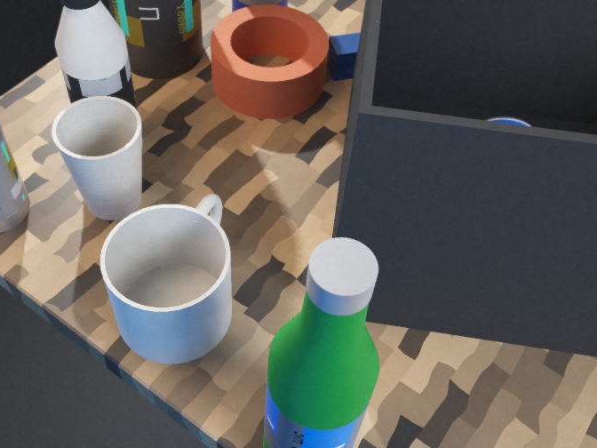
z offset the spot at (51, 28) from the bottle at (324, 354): 65.3 inches
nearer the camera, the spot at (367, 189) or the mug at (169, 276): the spot at (367, 189)
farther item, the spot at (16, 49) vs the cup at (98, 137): the spot at (16, 49)
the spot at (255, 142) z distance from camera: 25.9 inches
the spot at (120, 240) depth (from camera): 19.8 inches
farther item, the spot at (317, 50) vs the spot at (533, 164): the spot at (317, 50)
